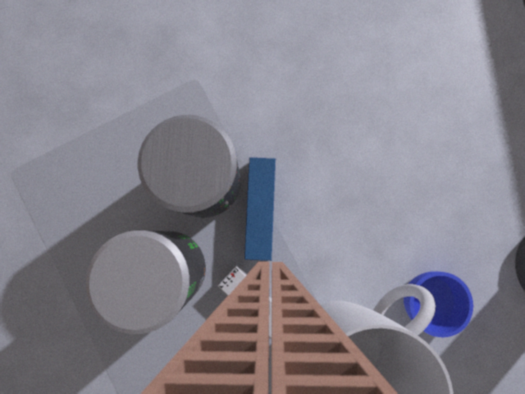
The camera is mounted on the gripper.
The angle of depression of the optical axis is 84°.
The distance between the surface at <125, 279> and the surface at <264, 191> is 151mm.
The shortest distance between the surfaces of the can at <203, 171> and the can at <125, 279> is 20mm.
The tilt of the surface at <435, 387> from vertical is 0°.
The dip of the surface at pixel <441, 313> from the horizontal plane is 0°.
